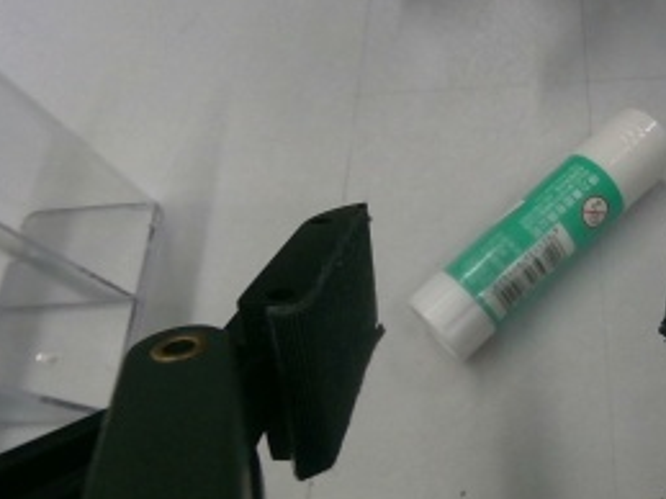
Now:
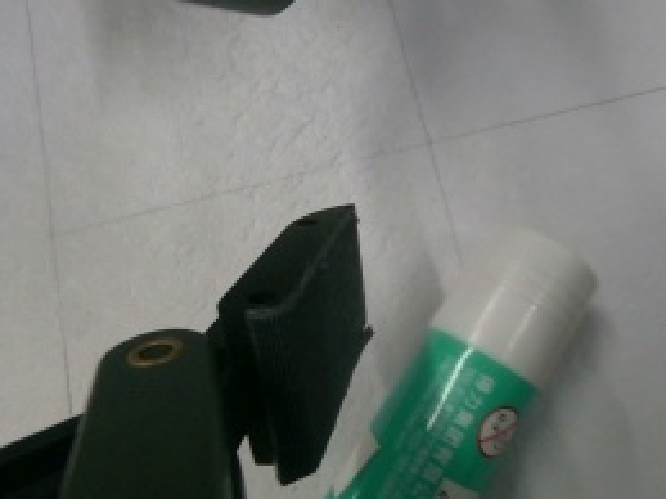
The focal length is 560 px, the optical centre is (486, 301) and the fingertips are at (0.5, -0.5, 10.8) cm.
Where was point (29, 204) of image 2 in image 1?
[349, 78]
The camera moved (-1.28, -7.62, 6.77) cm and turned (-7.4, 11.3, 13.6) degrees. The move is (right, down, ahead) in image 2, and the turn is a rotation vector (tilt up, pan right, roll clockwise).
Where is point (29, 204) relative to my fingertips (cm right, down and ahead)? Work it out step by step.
Match in image 1: (349, 78)
Lens distortion: small
Without the rotation = (349, 78) rotated by (7.4, -11.3, -13.6) degrees = (145, 26)
Parallax in y = 26 − 204 = -178 px
Pixels from centre = 26 − 301 = -275 px
Depth = (focal length × move down − pixels from centre × move ahead) ÷ parallax = (560 × (-7.62) − (-275) × 6.77) ÷ (-178) = (-4267.2 − (-1861.75)) ÷ (-178) = -2405.45 ÷ (-178) = 13.5 cm
Right of the camera = (x − centre x) × depth ÷ focal length = (29 − 486) × 13.5 ÷ 560 = -11.0 cm
Down from the camera = (y − centre y) × depth ÷ focal length = (204 − 301) × 13.5 ÷ 560 = -2.3 cm
Offset = (right, down, depth) − fingertips = (-11.0, -2.3, 13.5) − (0.5, -0.5, 10.8) = (-11.5, -1.8, 2.7) cm
Is that point where the fingertips would close? no
